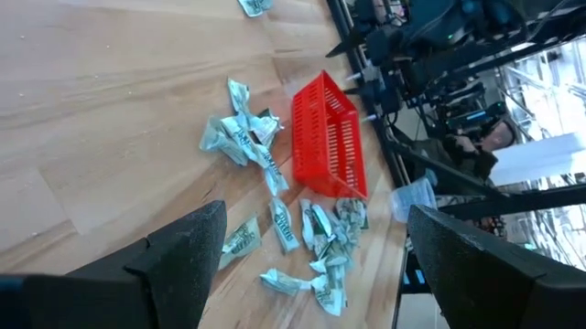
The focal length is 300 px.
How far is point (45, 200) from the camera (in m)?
0.154
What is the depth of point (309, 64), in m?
0.483
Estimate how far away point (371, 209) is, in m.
0.565
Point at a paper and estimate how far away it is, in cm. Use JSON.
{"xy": [243, 241], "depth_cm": 26.5}
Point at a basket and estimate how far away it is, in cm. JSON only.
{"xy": [318, 163], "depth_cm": 33.9}
